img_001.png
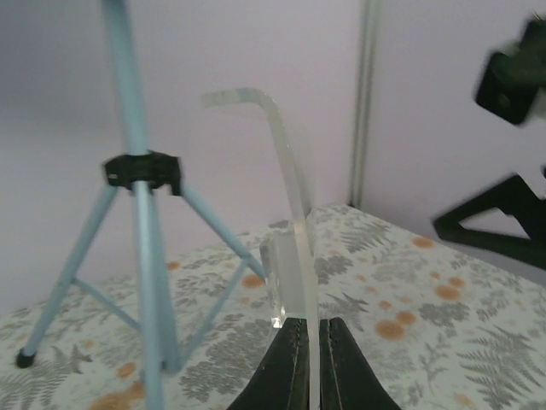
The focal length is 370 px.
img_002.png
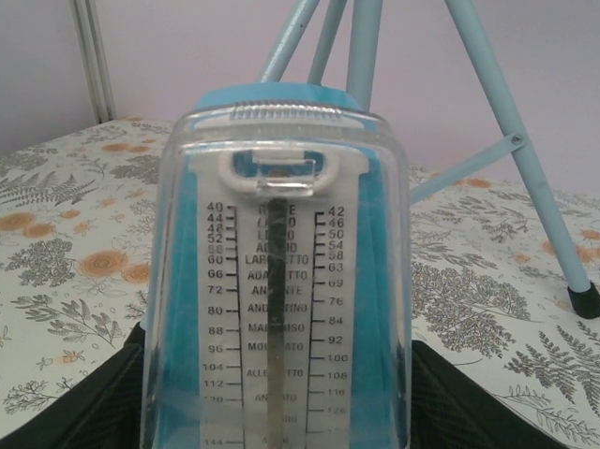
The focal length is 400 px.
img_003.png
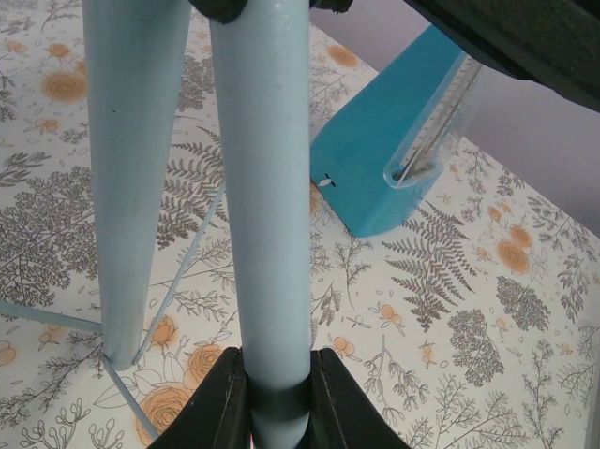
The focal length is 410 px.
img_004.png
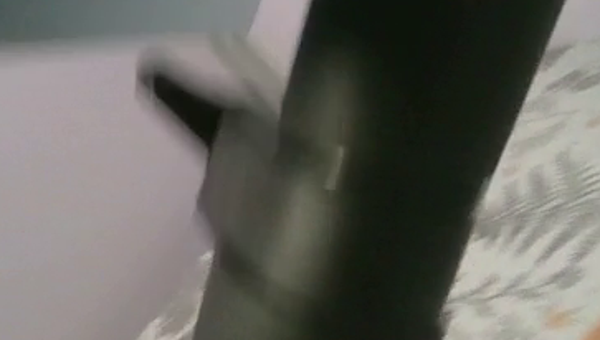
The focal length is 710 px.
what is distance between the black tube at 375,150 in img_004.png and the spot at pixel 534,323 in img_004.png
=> approx 348 millimeters
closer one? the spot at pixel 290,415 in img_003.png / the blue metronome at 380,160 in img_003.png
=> The spot at pixel 290,415 in img_003.png is nearer the lens.
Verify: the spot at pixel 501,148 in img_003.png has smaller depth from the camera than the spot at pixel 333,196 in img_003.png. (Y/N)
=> N
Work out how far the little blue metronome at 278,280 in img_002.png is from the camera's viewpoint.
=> The little blue metronome at 278,280 in img_002.png sits about 75 millimeters away.
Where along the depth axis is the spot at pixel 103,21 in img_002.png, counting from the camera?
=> It's 702 millimeters away.
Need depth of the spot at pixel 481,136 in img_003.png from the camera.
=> The spot at pixel 481,136 in img_003.png sits about 600 millimeters away.
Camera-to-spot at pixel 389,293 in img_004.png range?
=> 78 millimeters, roughly.
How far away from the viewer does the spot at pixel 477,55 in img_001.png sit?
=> Looks like 649 millimeters.
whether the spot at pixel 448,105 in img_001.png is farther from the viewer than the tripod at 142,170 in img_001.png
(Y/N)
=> Y
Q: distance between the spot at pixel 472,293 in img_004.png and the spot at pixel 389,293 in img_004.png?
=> Estimated: 378 millimeters.
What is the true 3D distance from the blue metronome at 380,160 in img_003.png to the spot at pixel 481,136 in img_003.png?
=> They're about 330 millimeters apart.
